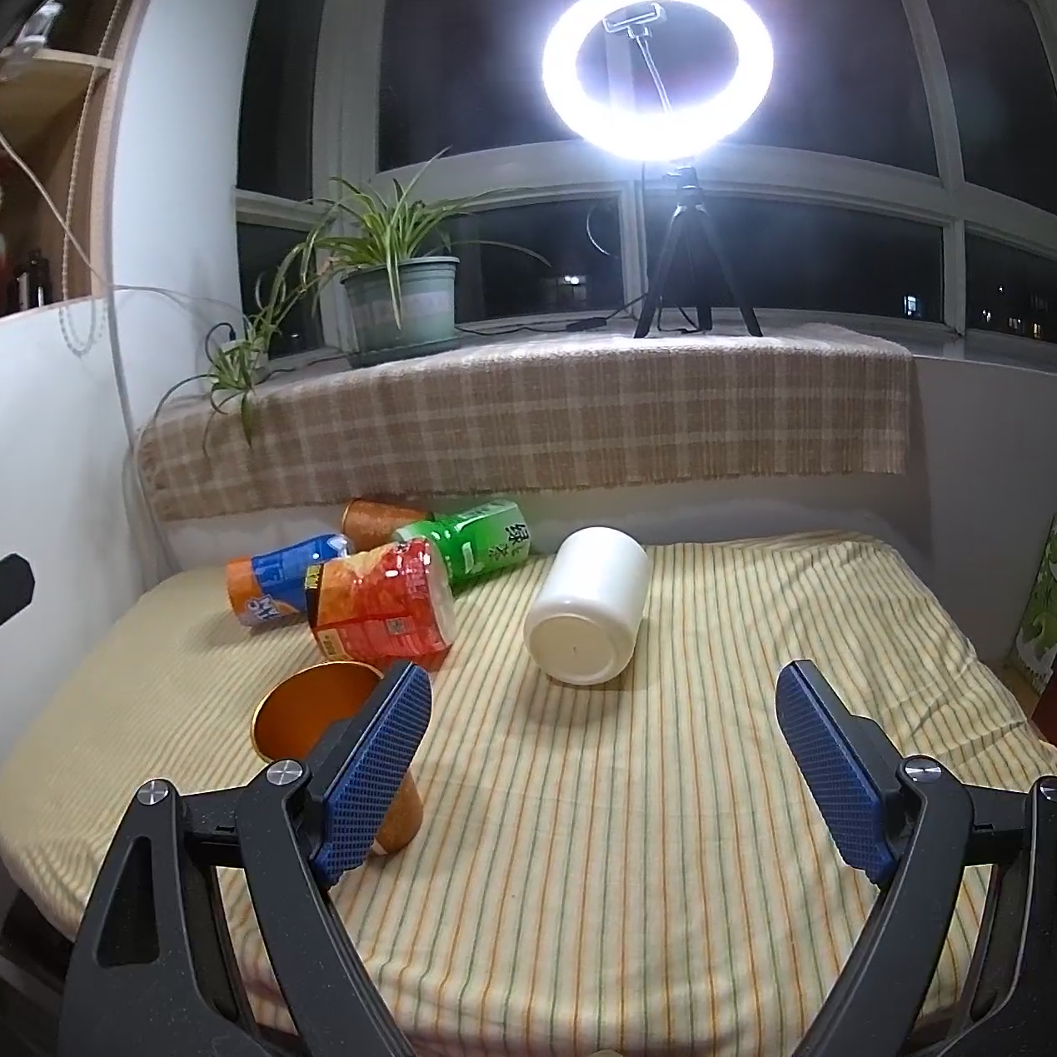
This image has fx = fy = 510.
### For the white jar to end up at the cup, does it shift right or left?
left

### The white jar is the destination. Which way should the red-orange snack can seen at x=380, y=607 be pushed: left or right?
right

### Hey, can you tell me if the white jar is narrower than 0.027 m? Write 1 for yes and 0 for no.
0

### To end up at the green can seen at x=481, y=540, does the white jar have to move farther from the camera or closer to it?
farther

